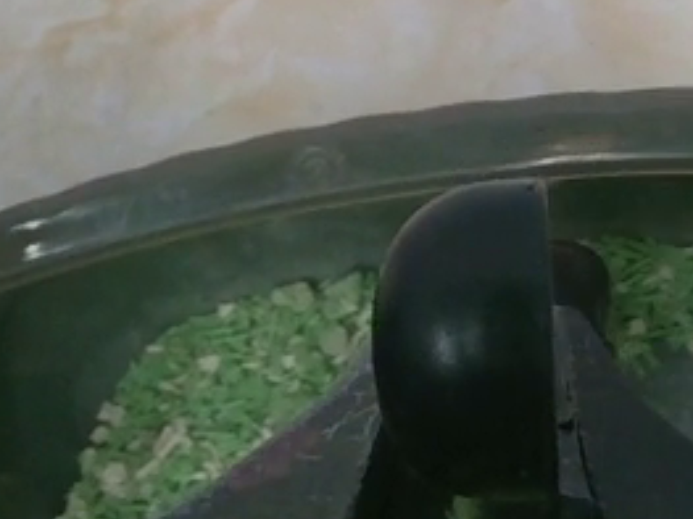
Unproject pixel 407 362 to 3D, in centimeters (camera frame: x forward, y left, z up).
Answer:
(9.0, -0.5, -0.8)

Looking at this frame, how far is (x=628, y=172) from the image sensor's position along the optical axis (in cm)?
18.1

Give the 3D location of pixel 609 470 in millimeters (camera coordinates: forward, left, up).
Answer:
(89, -21, -17)

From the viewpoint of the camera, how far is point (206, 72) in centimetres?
36.4

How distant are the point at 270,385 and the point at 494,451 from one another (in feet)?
0.685

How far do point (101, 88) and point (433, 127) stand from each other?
20.6cm

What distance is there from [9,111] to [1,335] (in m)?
0.151

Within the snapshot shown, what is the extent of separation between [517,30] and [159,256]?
0.152 m

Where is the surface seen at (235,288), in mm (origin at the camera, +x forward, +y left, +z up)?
(300, 27, -7)

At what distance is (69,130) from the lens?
0.378 meters

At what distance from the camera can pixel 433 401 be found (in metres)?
0.090

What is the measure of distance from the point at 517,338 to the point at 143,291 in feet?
0.676

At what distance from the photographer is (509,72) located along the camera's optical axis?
32.2 cm

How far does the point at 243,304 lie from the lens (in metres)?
0.304

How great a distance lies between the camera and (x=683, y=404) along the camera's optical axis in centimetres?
26.1

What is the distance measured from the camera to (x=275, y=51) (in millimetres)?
356

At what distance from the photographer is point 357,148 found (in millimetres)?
199
